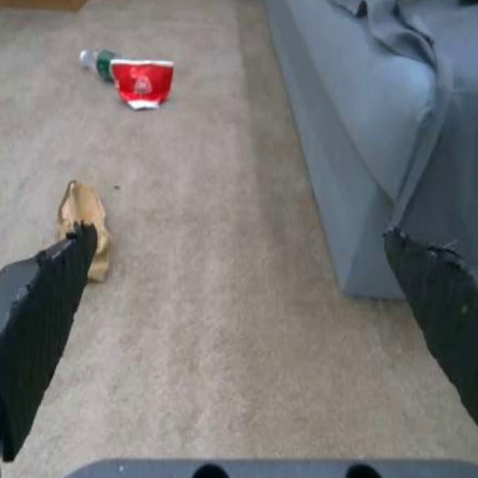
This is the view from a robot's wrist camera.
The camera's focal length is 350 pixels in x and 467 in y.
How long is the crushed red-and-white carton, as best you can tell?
15.0cm.
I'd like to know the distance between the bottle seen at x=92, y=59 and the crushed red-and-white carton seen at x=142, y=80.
23.4cm.
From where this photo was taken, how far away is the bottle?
106.2cm.
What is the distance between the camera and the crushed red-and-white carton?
94.1cm.
